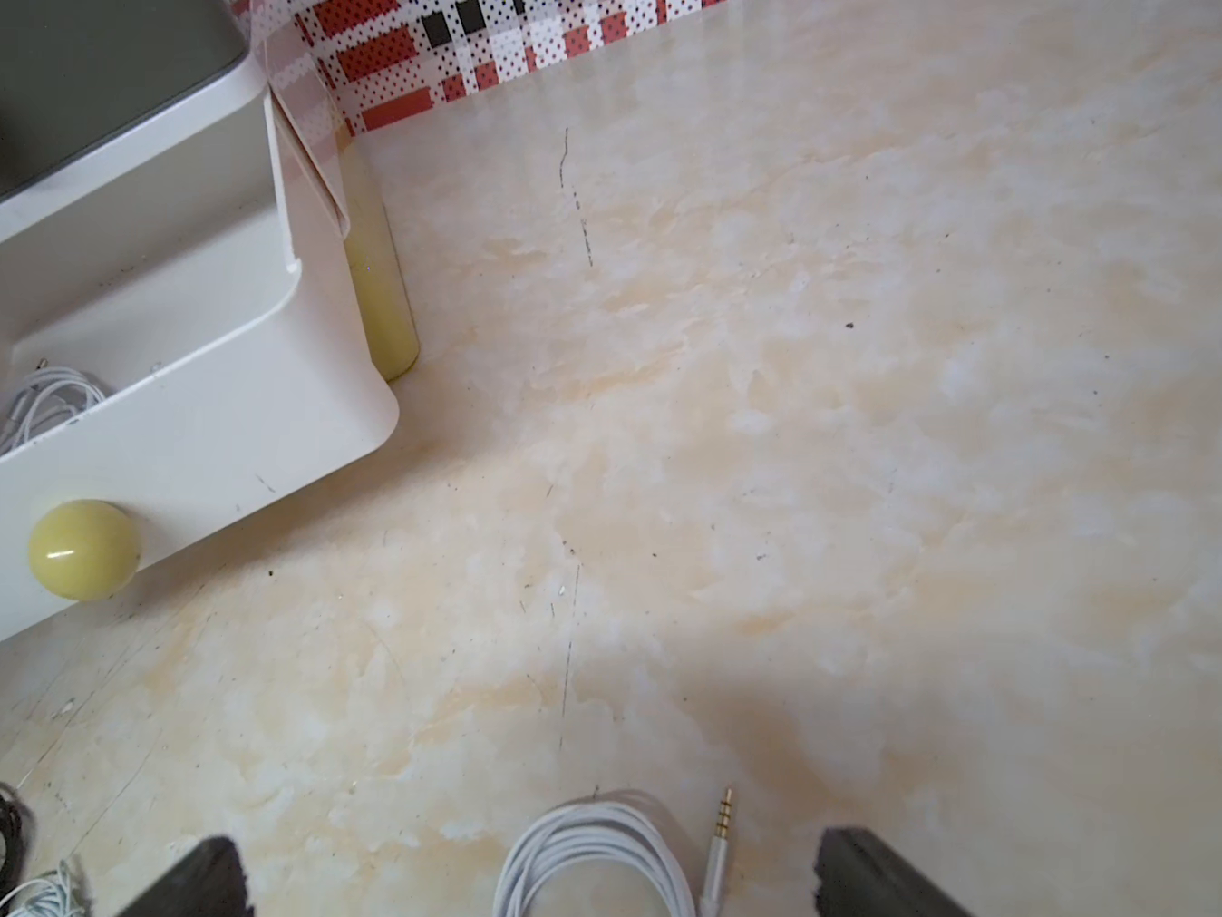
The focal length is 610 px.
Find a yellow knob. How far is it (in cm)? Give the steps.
Position in the image: (83, 546)
Edges: (84, 500), (84, 600)
Size in pixels = 600 - 500 = 100 px
Real size ≈ 2.8 cm
Distance from the camera = focal length × real size / size in pixels = 610 × 2.8 / 100 = 17.1 cm
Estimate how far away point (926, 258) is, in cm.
27.6
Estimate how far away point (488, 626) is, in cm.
25.0
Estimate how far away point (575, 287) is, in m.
0.339
